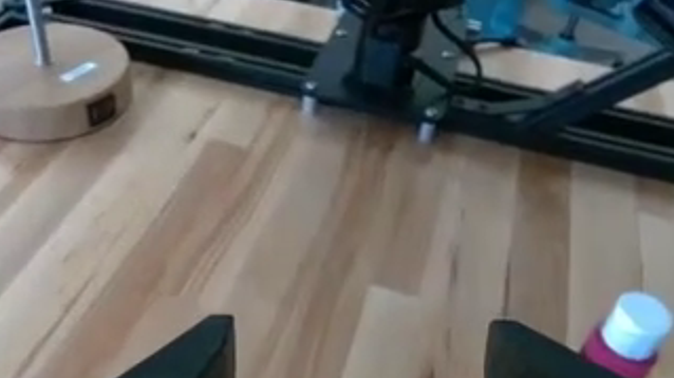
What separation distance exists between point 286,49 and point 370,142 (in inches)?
5.59

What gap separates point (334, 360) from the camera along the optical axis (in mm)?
412

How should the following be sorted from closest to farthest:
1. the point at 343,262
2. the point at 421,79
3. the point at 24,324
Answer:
the point at 24,324, the point at 343,262, the point at 421,79

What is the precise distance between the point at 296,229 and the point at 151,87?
0.222m

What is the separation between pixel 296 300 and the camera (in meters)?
0.446

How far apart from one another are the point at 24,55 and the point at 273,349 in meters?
0.352

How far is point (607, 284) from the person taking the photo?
0.488 m

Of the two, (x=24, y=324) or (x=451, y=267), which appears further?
(x=451, y=267)

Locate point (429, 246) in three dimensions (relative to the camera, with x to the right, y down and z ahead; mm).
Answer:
(67, 42, 500)

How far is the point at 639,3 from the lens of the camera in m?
0.324

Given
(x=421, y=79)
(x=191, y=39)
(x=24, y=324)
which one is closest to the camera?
(x=24, y=324)

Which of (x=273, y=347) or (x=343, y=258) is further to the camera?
(x=343, y=258)

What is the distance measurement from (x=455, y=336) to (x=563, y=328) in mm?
74

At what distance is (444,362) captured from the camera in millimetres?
420

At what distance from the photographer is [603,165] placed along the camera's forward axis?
0.597m

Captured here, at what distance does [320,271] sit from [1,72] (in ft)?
1.043

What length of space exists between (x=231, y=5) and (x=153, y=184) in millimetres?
293

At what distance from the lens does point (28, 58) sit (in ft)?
1.892

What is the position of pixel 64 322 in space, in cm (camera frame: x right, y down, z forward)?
(-16.9, 8.3, 41.1)

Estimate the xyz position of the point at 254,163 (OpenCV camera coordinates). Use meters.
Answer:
(-0.067, -0.020, 0.552)

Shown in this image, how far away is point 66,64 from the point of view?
1.884ft

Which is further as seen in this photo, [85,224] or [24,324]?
[85,224]

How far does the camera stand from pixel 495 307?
0.460m
